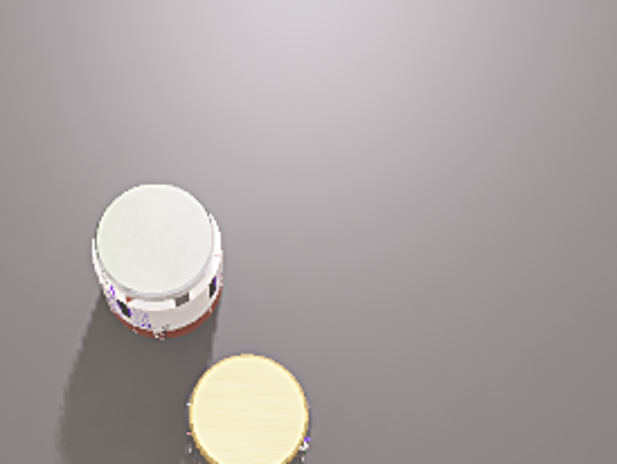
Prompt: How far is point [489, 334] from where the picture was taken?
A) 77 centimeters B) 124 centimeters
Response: A) 77 centimeters

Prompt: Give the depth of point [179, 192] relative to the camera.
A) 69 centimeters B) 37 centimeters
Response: A) 69 centimeters

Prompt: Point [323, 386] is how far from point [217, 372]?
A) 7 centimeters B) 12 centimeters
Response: B) 12 centimeters

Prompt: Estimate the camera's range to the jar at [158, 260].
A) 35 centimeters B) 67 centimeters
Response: B) 67 centimeters

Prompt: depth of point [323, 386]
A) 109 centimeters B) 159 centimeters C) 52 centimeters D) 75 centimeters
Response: D) 75 centimeters

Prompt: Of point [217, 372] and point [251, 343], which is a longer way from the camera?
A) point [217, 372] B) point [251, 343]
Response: B) point [251, 343]

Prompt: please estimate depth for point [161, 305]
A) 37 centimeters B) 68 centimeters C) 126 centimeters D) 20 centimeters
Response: B) 68 centimeters

